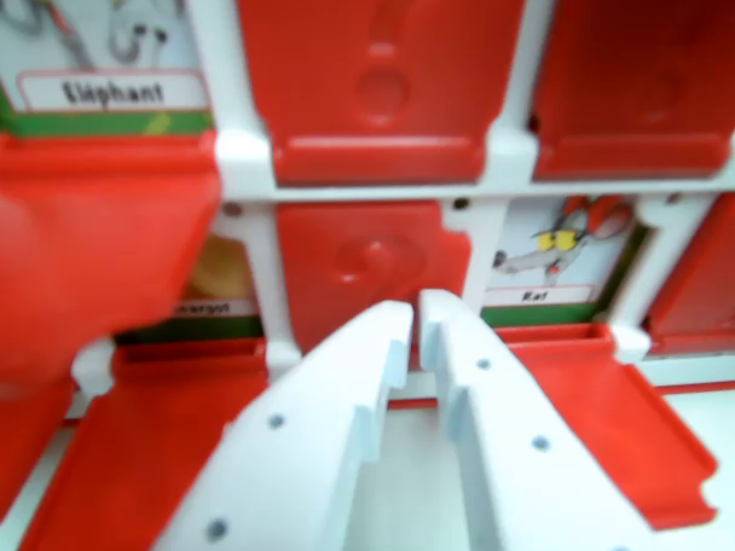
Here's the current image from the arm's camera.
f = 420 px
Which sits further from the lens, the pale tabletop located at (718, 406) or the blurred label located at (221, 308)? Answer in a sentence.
Between the blurred label located at (221, 308) and the pale tabletop located at (718, 406), the more distant from the lens is the pale tabletop.
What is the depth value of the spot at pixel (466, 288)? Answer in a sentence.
From the look of it, the spot at pixel (466, 288) is 6.8 centimetres from the camera.
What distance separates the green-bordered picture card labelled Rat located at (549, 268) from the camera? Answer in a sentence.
The distance from the camera to the green-bordered picture card labelled Rat located at (549, 268) is 7.3 centimetres.
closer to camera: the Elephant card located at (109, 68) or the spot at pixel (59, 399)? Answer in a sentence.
Of the Elephant card located at (109, 68) and the spot at pixel (59, 399), the one in front from the camera's view is the Elephant card located at (109, 68).
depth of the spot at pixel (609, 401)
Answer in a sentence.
In camera coordinates, the spot at pixel (609, 401) has a depth of 6.7 centimetres.
